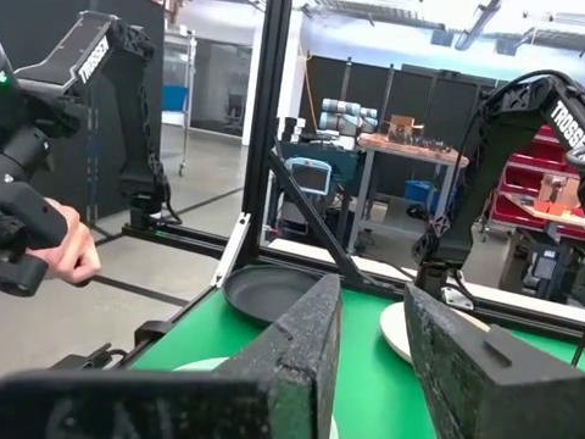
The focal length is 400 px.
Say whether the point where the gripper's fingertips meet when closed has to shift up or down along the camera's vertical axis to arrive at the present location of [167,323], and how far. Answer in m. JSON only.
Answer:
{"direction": "down", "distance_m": 0.119}

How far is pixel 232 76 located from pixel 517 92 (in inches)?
170.84

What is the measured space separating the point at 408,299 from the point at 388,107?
143.47 inches

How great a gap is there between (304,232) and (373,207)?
655 mm

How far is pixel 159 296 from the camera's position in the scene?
81.22 inches

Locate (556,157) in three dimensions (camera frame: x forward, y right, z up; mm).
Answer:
(3186, 2264, 529)

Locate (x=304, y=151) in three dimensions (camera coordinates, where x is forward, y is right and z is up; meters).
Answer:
(2.584, 0.082, 0.440)

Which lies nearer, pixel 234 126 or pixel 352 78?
pixel 352 78

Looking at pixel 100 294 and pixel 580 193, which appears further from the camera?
pixel 100 294

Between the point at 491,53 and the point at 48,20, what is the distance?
12.471 ft

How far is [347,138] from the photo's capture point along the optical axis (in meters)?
2.583

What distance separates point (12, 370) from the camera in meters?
1.470

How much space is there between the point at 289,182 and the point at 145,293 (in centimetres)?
161.6

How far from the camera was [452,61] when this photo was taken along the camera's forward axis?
3.990 m

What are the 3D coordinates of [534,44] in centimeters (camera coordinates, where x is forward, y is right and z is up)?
(380.2, 246.5, 178.5)

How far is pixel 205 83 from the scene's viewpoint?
4.516 meters

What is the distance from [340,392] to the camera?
44.8 centimetres

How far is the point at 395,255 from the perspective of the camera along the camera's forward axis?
292.7cm

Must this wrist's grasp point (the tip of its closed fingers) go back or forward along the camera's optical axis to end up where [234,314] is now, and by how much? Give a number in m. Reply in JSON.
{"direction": "forward", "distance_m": 0.472}

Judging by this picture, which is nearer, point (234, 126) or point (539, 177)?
point (539, 177)

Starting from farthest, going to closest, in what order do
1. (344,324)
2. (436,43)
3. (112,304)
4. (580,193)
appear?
(436,43)
(112,304)
(344,324)
(580,193)

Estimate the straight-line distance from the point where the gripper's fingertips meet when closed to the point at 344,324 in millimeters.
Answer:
506

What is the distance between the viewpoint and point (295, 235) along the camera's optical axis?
2.811 meters

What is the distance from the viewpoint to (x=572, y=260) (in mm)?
2417

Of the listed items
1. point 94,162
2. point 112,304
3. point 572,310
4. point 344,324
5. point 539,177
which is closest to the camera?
point 344,324

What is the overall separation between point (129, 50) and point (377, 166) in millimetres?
2271

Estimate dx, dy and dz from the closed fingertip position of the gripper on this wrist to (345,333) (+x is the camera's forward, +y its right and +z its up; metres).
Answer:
(0.461, 0.057, -0.147)
